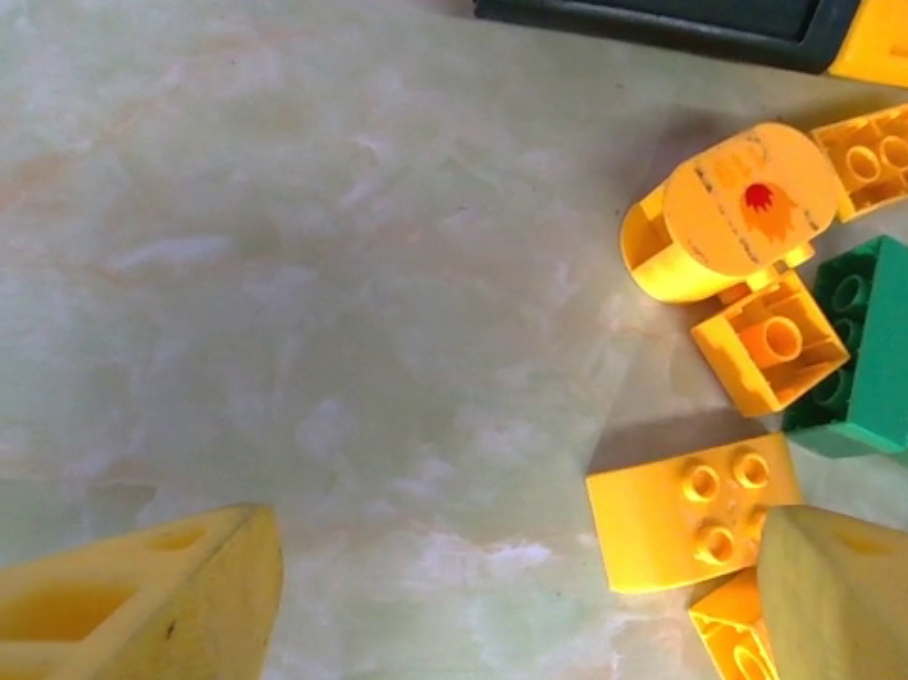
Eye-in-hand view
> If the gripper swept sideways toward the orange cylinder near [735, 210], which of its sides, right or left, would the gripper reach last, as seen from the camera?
Right.
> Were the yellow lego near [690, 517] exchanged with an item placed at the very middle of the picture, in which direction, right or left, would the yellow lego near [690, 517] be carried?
Left.
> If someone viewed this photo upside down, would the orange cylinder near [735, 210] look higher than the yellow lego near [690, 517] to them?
No.
